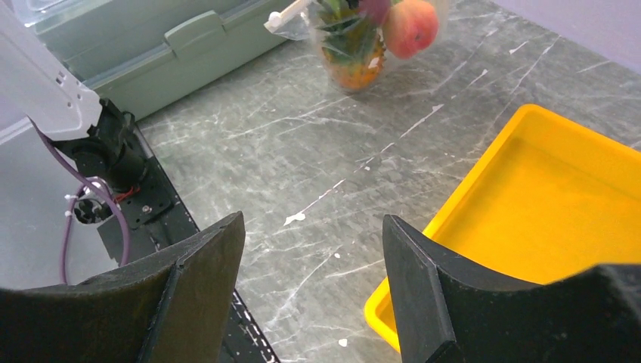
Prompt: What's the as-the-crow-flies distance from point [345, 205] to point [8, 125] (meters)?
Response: 0.681

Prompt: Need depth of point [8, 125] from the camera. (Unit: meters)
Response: 0.634

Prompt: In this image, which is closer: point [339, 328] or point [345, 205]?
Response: point [339, 328]

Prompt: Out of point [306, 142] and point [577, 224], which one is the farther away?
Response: point [306, 142]

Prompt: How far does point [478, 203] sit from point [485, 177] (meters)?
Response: 0.044

